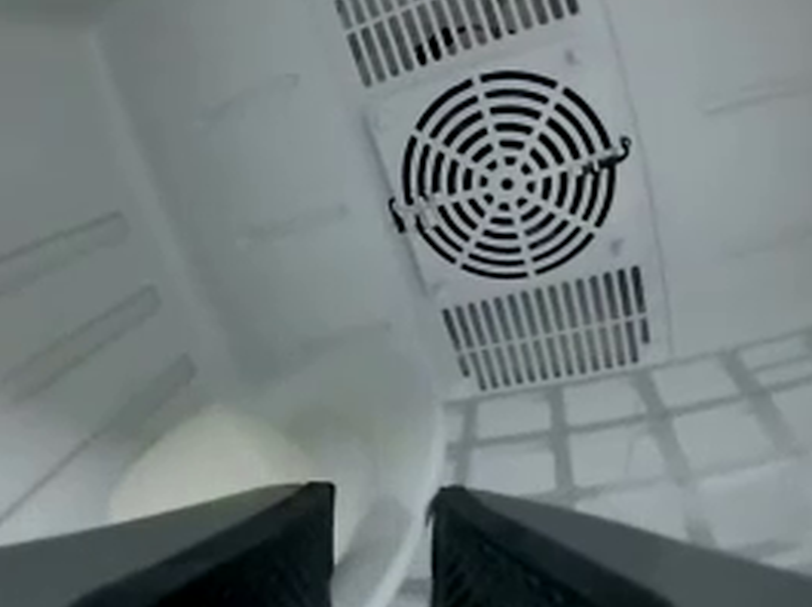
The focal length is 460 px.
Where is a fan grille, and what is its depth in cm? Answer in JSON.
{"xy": [513, 188], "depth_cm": 17.3}
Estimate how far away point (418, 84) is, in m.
0.175
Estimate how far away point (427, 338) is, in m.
0.215
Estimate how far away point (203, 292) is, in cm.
23.6
